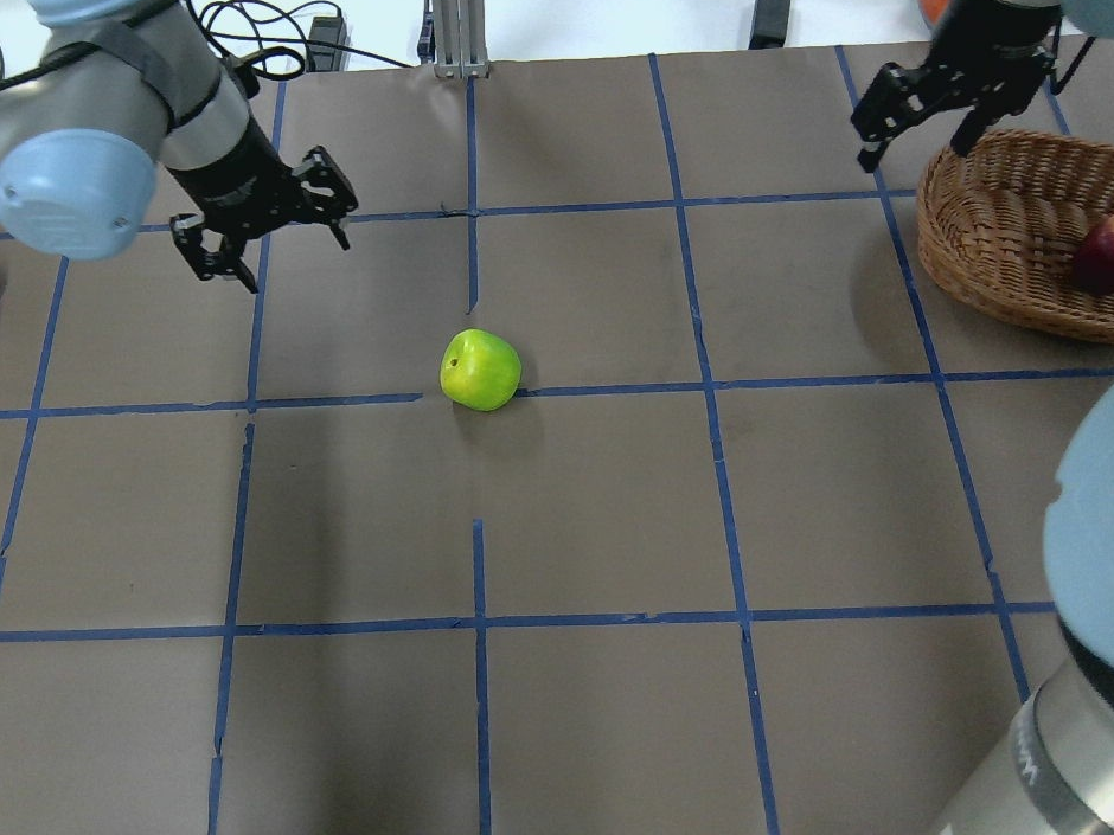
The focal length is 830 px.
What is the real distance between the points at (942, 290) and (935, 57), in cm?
33.1
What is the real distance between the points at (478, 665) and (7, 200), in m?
0.544
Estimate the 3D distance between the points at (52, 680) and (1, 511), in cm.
19.2
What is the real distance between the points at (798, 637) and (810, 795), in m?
0.133
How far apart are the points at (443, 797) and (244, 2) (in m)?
1.144
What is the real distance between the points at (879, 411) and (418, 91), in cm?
66.8
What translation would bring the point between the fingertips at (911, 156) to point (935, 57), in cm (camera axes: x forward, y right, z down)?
-10.7, -4.0, -4.5
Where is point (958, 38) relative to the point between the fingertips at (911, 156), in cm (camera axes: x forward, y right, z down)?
-13.2, -3.8, -4.9
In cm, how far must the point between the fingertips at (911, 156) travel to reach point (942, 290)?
21.2
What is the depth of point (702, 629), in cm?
77.0
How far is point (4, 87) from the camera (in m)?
0.451
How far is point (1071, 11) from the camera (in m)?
0.468
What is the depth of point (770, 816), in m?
0.706
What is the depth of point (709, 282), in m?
0.930
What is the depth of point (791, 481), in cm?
82.9
